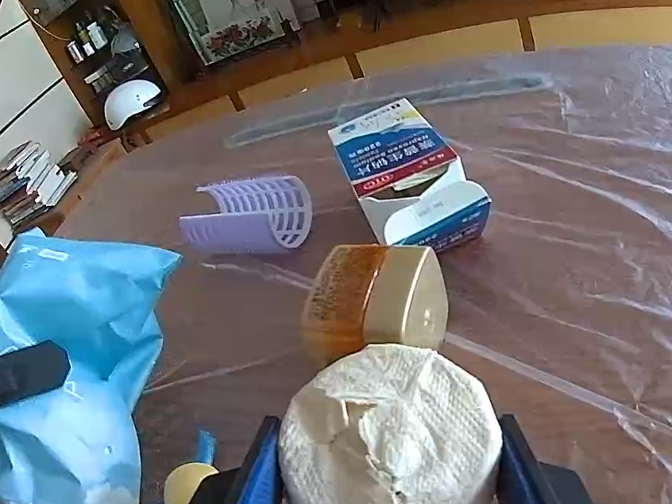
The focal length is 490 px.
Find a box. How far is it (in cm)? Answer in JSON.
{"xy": [391, 153], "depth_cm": 20.9}
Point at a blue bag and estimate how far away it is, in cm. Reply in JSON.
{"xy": [59, 454], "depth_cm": 14.6}
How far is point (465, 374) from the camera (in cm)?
11.4
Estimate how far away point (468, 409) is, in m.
0.107
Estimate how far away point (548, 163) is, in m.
0.244
